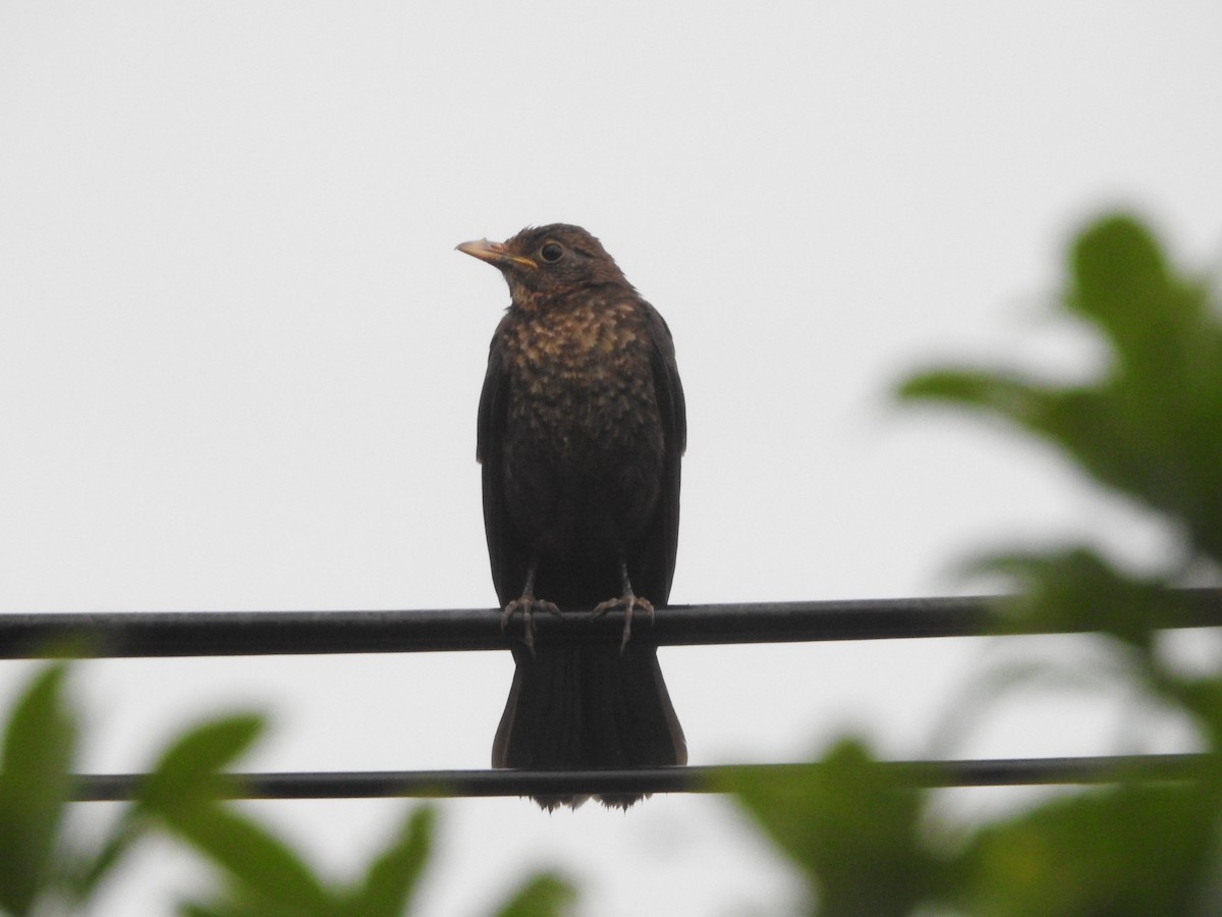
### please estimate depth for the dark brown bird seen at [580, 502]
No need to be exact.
92 cm.

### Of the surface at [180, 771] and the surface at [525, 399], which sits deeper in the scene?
The surface at [525, 399].

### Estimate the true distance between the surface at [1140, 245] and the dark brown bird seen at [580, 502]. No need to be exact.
52 cm.

